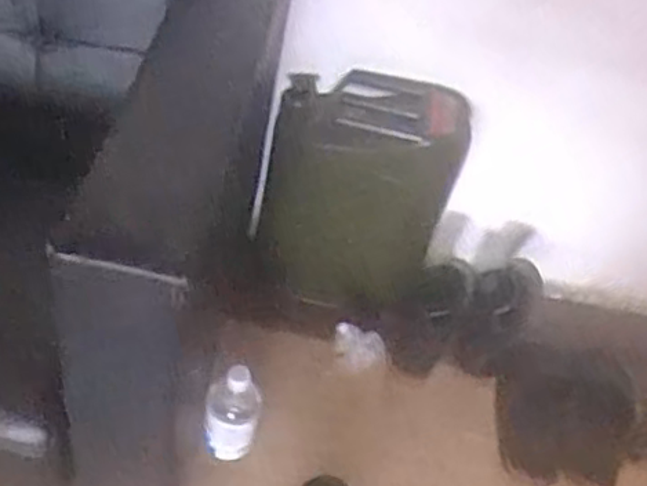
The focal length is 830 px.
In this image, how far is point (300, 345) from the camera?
128.4 cm

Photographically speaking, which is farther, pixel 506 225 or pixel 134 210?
pixel 506 225

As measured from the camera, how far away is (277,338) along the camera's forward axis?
4.273 ft

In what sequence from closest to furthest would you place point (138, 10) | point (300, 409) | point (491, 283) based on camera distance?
point (138, 10)
point (300, 409)
point (491, 283)

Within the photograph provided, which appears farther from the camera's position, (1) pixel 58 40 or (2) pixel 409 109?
(2) pixel 409 109

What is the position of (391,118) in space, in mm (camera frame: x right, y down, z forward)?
(93, -176, 1222)

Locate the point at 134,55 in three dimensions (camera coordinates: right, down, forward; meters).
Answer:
(-0.251, -0.246, 1.095)

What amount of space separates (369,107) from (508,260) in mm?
350

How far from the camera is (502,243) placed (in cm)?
134.4

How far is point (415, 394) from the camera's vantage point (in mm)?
1238

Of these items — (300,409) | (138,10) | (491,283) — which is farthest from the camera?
(491,283)

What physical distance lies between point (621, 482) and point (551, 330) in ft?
0.800

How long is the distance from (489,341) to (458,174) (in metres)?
0.257

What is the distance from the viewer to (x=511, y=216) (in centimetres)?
133.9

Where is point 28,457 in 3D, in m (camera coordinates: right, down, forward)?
(-0.277, 0.202, 0.742)

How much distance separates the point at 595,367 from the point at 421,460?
34.1cm

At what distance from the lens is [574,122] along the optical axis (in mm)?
1310

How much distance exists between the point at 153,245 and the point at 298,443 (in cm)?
35.9

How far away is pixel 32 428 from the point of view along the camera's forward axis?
743 millimetres

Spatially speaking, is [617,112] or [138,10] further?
[617,112]

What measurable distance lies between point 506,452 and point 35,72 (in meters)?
0.851

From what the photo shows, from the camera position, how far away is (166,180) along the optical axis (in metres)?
1.160

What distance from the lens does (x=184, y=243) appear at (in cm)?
125.1
